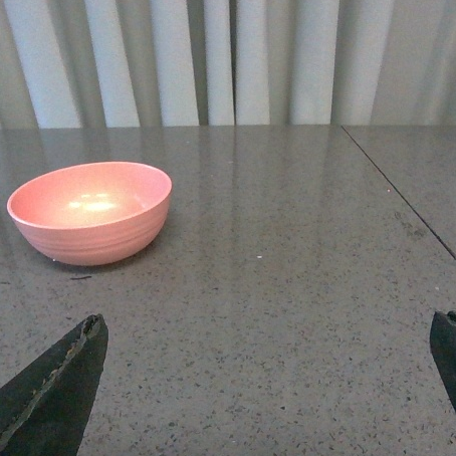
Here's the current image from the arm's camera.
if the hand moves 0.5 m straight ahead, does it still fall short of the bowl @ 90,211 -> No
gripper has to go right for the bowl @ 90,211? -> No
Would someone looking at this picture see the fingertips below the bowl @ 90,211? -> Yes
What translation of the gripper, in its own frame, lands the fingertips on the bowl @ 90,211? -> 0.142 m to the left, 0.111 m down, 0.278 m forward
